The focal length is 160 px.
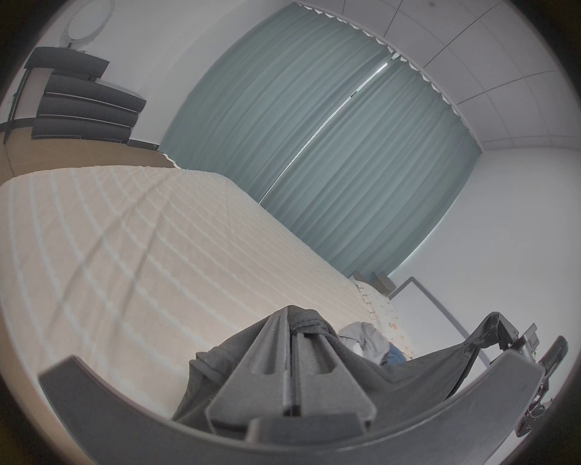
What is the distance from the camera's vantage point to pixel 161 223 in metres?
0.396

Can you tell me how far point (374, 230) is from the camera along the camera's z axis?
1.562 meters

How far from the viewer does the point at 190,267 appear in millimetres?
372

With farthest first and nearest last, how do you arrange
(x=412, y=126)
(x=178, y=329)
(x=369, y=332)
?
(x=412, y=126)
(x=369, y=332)
(x=178, y=329)

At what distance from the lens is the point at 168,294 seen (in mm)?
273

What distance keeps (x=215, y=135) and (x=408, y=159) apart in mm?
2112

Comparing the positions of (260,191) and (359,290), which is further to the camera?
(260,191)

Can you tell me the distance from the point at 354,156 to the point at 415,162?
699 mm

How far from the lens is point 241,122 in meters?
1.410

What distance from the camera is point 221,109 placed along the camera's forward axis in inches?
54.39

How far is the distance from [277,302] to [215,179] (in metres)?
0.933

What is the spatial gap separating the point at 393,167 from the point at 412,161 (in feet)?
0.858

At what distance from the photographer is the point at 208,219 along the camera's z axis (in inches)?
23.78

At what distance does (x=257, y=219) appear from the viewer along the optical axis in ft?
3.349

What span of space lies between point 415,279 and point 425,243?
1.616 ft

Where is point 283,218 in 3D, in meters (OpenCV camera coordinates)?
(-0.072, -0.149, 1.634)

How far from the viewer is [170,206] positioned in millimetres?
479

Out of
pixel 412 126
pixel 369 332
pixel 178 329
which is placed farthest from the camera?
pixel 412 126

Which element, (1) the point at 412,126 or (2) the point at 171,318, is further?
(1) the point at 412,126

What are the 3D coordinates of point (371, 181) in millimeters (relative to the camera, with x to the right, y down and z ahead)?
(824, -513, 1434)

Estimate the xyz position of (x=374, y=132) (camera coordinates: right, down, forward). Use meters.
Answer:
(0.853, -1.002, 1.299)

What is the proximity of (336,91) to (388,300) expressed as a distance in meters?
2.171
